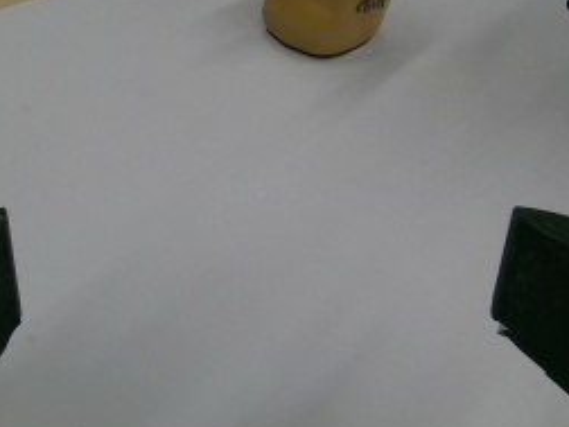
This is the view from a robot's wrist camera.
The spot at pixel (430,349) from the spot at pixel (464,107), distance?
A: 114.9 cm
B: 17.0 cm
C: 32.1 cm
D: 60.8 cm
B
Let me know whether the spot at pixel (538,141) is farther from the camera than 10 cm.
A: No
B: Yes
B
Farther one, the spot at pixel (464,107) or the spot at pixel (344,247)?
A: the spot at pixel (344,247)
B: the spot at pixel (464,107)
B
